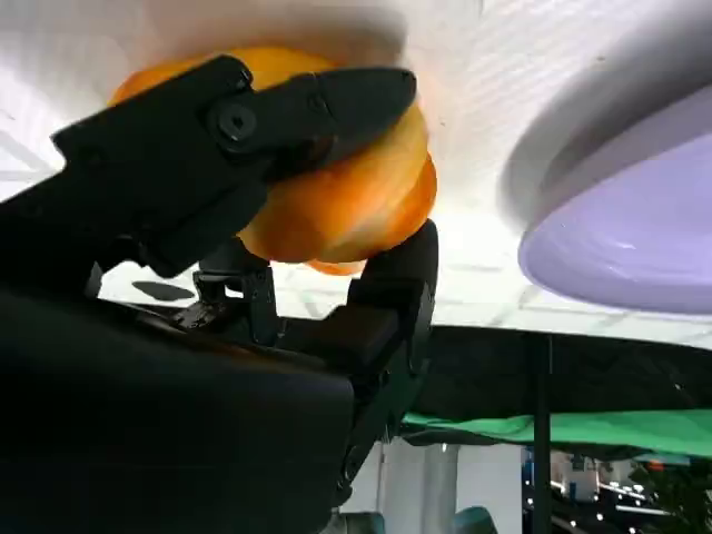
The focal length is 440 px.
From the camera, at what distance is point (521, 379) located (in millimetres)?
725

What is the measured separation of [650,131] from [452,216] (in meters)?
0.108

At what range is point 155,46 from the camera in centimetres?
12.6

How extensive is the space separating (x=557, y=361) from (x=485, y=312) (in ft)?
1.405

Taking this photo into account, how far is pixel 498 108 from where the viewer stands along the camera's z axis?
5.35 inches

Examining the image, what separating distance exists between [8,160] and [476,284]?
0.281 meters

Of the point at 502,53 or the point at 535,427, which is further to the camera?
the point at 535,427

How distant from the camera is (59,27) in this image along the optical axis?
12.3 centimetres

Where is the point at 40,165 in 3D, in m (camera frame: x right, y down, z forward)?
(-0.149, -0.050, 0.204)

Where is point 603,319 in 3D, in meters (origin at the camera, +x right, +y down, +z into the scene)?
(0.211, 0.042, 0.370)

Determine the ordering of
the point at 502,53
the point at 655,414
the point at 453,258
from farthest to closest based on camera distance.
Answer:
the point at 655,414 → the point at 453,258 → the point at 502,53

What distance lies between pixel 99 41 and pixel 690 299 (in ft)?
0.917

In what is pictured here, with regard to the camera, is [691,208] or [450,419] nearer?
[691,208]

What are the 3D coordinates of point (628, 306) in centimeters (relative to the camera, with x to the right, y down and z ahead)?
(14.4, 1.9, 22.9)

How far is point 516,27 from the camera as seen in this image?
0.352 ft

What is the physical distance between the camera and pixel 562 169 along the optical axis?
0.536ft

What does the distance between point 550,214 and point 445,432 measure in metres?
0.853

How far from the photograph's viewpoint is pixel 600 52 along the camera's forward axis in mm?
112

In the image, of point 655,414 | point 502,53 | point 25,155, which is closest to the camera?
point 502,53

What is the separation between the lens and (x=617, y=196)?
17.3cm

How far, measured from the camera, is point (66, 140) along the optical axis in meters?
0.061

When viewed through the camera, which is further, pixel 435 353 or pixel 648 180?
pixel 435 353

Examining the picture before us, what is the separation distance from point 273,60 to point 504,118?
2.95 inches
